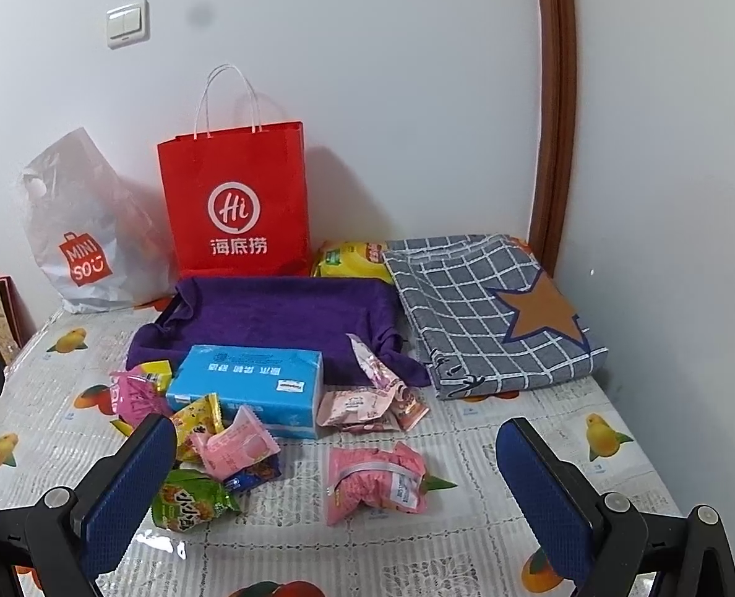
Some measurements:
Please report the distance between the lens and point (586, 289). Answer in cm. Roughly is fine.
Around 63 cm
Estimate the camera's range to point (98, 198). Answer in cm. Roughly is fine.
Around 46 cm
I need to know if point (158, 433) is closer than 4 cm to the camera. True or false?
False
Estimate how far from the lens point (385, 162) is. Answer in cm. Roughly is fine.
Around 67 cm
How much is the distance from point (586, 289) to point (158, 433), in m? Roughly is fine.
Around 0.72 m
